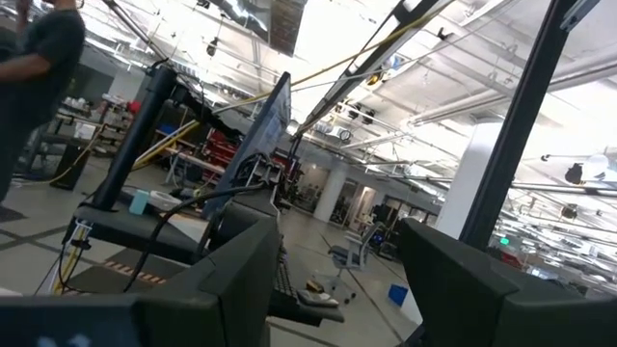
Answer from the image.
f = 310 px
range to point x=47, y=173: 356.9 centimetres
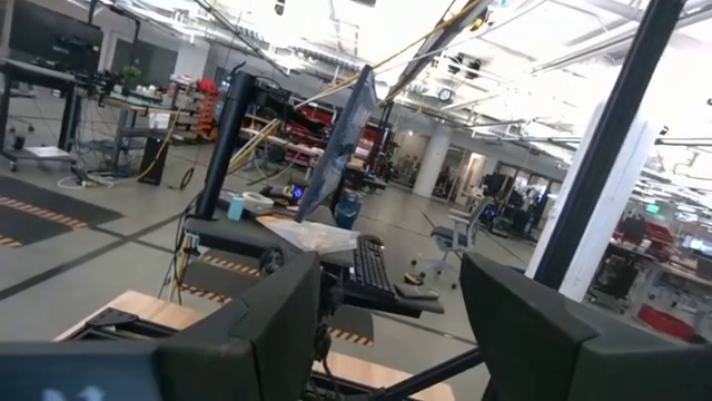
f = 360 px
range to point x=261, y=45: 496.1 centimetres
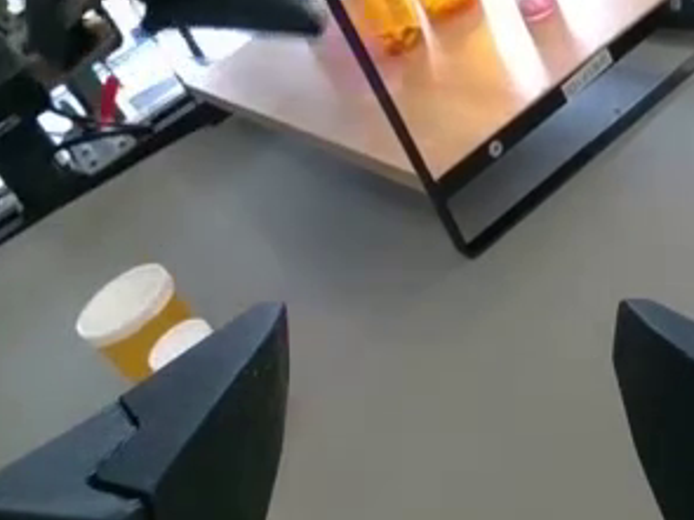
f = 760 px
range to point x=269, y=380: 9.3 centimetres
